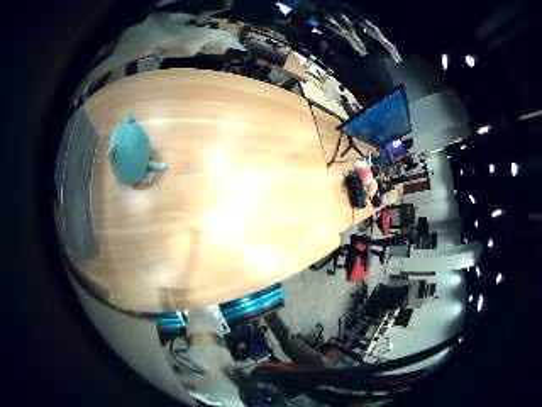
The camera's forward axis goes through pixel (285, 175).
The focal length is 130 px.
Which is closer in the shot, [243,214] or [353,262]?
[243,214]

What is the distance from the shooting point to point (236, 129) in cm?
34.8

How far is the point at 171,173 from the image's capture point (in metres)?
0.236

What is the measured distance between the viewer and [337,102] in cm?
94.5

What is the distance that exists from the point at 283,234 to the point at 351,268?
1.071m

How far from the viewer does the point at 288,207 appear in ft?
1.289

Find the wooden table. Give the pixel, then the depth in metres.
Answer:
(254,187), 0.347 metres

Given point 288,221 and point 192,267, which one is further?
point 288,221

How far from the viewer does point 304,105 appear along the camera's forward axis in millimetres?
566

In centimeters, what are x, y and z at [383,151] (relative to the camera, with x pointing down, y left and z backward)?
(-36.9, -110.4, -110.1)

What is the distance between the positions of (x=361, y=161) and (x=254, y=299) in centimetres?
108.8

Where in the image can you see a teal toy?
[131,150]

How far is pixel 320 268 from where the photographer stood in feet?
4.402

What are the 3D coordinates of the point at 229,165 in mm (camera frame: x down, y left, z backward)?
(-55, 138, -320)

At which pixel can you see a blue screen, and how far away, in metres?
(381,119), 0.513 metres

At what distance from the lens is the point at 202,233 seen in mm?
251

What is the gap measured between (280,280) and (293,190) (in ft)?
0.934

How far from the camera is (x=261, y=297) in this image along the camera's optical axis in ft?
1.064

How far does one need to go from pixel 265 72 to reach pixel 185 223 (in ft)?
3.411

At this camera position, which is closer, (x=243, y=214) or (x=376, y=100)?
(x=243, y=214)
